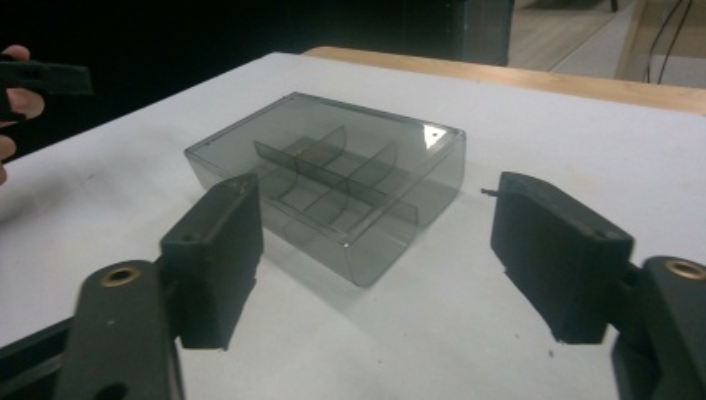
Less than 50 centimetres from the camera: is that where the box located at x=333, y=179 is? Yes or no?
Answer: yes
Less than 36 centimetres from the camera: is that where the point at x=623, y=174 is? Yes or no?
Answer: yes
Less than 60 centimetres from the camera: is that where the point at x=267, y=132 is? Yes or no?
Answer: yes
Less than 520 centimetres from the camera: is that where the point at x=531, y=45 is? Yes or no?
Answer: yes
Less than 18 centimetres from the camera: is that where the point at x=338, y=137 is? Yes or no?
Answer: no
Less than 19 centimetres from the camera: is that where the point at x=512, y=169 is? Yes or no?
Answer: no
